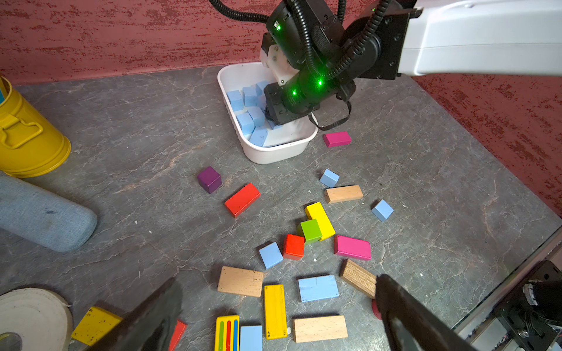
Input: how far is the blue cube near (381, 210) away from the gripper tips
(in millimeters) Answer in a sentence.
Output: The gap between the jaw tips and the blue cube near (381, 210) is about 356 mm.
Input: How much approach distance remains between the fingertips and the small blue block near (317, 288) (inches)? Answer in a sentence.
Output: The approach depth from the fingertips to the small blue block near (317, 288) is about 5.2 in.
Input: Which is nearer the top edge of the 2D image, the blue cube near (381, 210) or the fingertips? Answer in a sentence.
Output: The blue cube near (381, 210) is closer to the top edge than the fingertips.
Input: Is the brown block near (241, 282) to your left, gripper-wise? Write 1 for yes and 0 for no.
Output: 1
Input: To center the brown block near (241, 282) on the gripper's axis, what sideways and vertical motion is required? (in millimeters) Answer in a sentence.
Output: To center the brown block near (241, 282) on the tool axis, the gripper moves 52 mm left and 160 mm down.
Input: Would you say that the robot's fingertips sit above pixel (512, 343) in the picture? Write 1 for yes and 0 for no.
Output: 1.
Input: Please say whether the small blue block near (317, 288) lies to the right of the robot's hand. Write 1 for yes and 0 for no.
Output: 1
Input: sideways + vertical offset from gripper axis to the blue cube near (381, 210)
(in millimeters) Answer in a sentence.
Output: In the gripper's frame, pointing the fingers straight at the blue cube near (381, 210) calls for a shift of 202 mm right and 146 mm down.
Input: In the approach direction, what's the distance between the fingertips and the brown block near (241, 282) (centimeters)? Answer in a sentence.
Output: Counting only the direction the gripper points, the brown block near (241, 282) is ahead of the jaw tips by 11.8 cm.
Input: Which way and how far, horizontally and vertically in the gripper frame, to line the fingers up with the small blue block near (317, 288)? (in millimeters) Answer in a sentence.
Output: Aligning the claw with the small blue block near (317, 288) in the end effector's frame takes 58 mm right and 191 mm down.
